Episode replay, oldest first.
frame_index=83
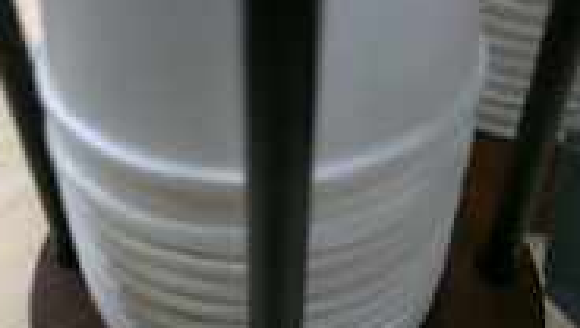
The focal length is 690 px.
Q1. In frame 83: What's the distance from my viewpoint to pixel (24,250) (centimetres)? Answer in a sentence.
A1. The camera sees pixel (24,250) at a depth of 16.5 centimetres.

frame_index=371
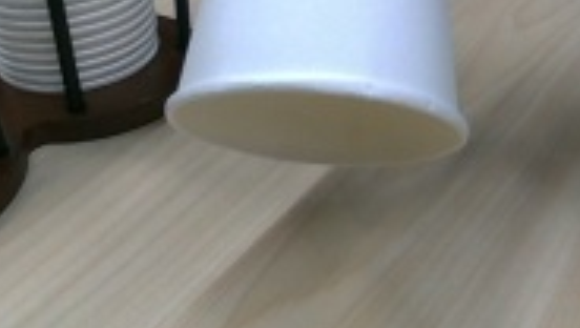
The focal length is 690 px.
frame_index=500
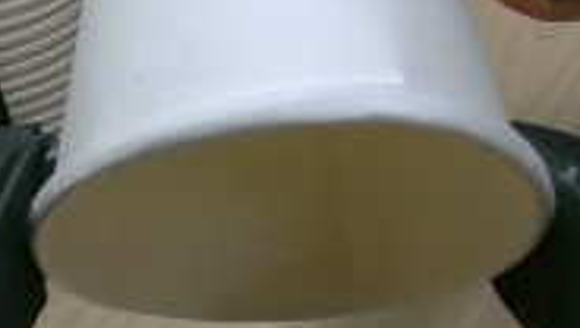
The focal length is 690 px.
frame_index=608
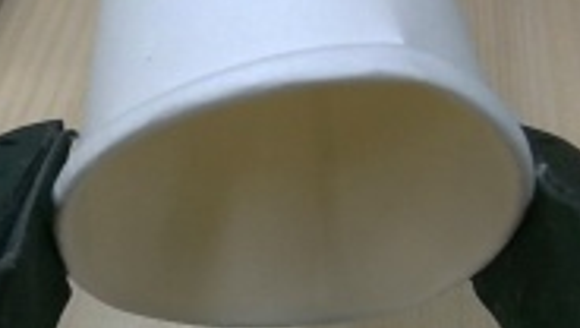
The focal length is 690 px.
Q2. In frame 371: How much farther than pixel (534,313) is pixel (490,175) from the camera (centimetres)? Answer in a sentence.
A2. Relative to the camera, pixel (490,175) is deeper than pixel (534,313) by 5.1 centimetres.

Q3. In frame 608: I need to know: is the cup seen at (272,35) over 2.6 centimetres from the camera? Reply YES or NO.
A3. YES

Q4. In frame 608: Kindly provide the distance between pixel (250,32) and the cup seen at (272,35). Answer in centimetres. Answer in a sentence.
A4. A string stretched from pixel (250,32) to the cup seen at (272,35) would measure 0.2 centimetres.

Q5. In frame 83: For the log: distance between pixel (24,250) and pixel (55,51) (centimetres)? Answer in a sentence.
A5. Pixel (55,51) lies at a distance from pixel (24,250) of about 8.6 centimetres.

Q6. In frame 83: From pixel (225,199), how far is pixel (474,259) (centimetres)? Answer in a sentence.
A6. Pixel (225,199) and pixel (474,259) sit about 7.7 centimetres from each other.

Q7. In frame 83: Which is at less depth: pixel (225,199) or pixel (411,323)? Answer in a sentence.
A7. Between pixel (225,199) and pixel (411,323), the one that comes first in depth is pixel (225,199).

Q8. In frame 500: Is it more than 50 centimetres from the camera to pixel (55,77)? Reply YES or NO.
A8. NO

